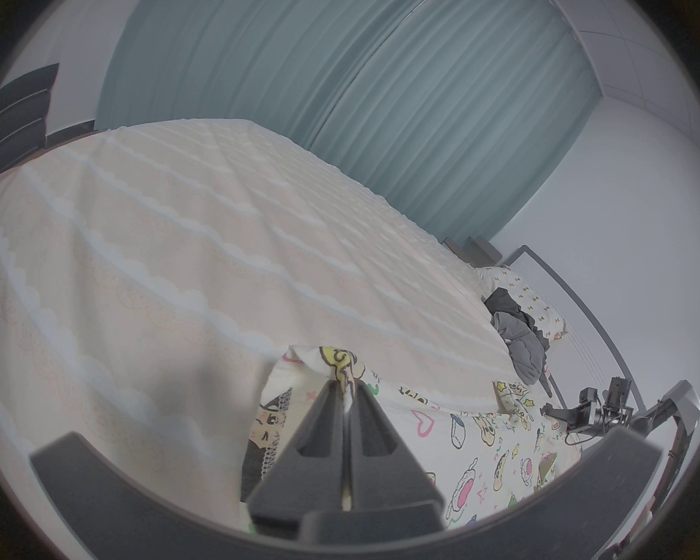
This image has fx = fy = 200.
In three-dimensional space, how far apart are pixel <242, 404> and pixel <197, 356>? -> The distance is about 4.0 centimetres.
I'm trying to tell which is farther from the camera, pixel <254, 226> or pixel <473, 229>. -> That's pixel <473, 229>.
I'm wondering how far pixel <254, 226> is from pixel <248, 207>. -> My estimate is 4.2 centimetres.
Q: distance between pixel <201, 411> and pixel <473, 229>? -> About 192.6 centimetres apart.
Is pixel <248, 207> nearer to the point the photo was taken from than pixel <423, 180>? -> Yep
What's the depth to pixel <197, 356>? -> Estimated at 9.7 centimetres.
